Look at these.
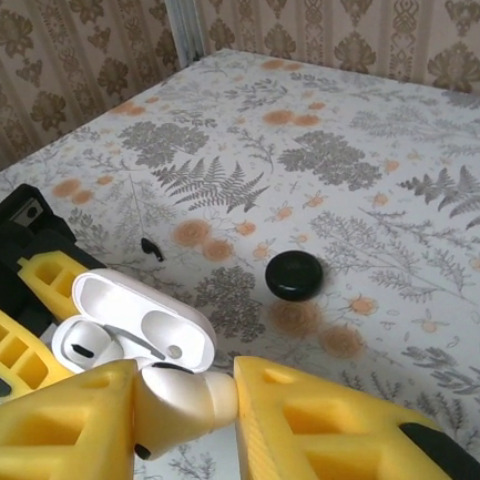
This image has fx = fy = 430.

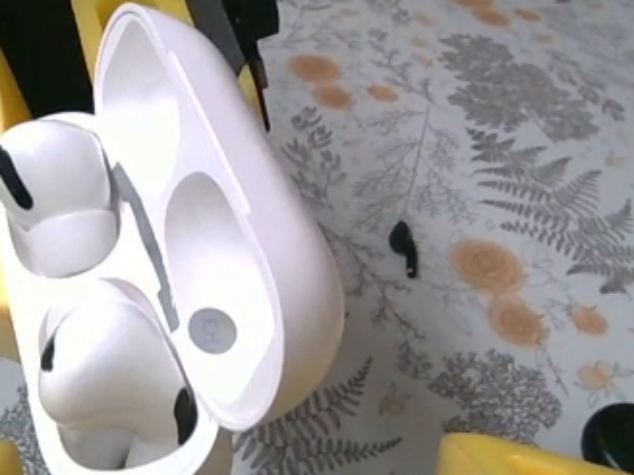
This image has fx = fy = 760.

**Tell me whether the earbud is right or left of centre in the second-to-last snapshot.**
Left.

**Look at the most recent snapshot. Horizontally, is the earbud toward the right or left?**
Left.

